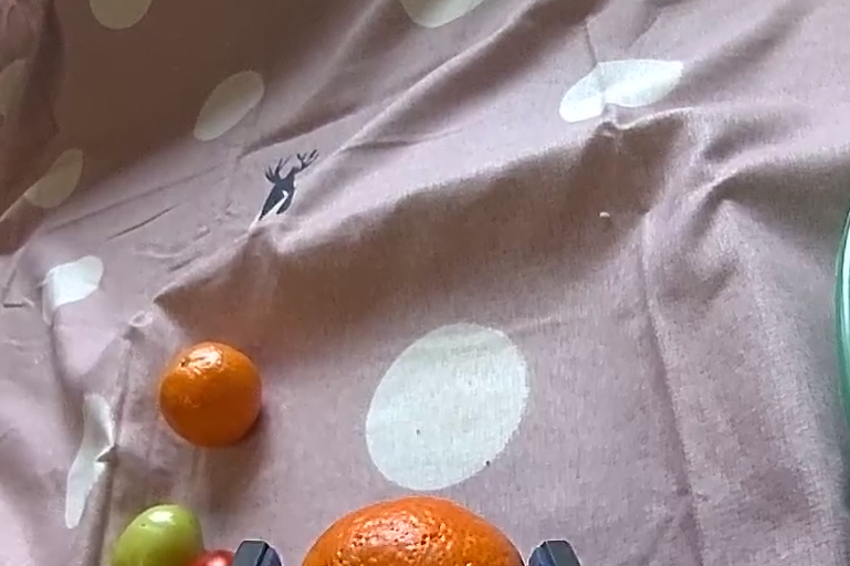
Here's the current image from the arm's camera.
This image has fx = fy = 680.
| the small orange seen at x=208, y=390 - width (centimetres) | 5 |
